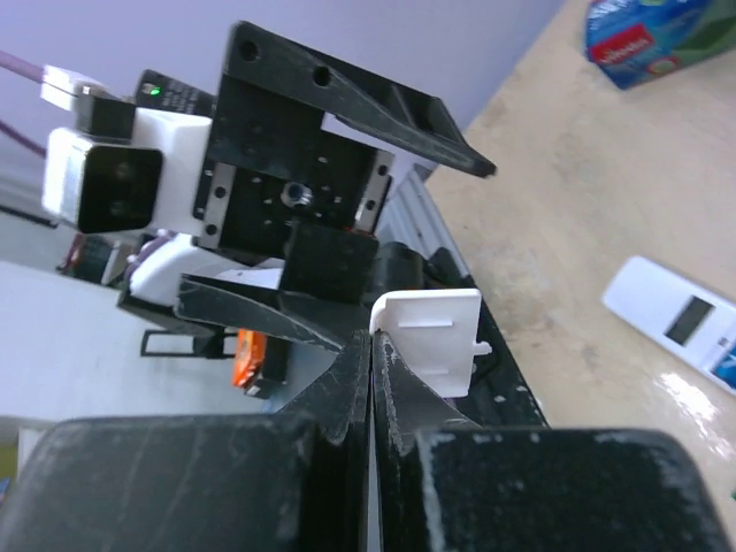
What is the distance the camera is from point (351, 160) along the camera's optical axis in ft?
0.794

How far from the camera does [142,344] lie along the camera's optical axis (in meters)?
2.448

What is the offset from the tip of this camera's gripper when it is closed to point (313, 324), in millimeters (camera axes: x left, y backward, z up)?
(28, -63, -2)

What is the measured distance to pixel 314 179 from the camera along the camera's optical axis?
24.1 centimetres

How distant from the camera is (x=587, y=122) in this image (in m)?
0.492

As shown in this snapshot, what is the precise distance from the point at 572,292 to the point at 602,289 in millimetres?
31

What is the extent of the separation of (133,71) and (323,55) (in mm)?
500

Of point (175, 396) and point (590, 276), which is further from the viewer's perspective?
point (175, 396)

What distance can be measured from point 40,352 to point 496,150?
96.75 inches

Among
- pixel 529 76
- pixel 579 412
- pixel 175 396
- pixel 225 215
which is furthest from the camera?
pixel 175 396

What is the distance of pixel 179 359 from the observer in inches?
100.23

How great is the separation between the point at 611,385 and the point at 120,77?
0.662 meters

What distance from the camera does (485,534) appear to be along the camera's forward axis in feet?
0.094

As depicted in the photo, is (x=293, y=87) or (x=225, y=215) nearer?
(x=293, y=87)

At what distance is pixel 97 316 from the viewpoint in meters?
2.467

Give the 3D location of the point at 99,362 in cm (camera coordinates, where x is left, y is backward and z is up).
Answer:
(142.8, -230.3, -41.1)

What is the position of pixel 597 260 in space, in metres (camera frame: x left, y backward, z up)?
(-0.213, -0.435, 0.022)

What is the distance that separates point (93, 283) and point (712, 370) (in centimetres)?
297.0

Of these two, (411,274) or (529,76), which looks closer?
(411,274)

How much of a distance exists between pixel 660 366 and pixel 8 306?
2.825 meters

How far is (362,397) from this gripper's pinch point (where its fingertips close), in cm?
6.0

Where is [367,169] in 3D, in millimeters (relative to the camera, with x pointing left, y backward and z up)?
(5, -246, 62)

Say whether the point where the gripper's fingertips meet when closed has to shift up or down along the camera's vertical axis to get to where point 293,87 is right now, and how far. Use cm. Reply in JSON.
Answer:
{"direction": "up", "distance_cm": 10.0}

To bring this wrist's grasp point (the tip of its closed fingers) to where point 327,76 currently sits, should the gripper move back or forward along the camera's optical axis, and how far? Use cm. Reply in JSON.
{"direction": "forward", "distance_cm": 3.9}

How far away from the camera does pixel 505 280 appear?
52.5cm

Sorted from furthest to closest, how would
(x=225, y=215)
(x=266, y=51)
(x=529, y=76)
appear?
(x=529, y=76)
(x=225, y=215)
(x=266, y=51)

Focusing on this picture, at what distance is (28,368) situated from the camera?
6.917 feet
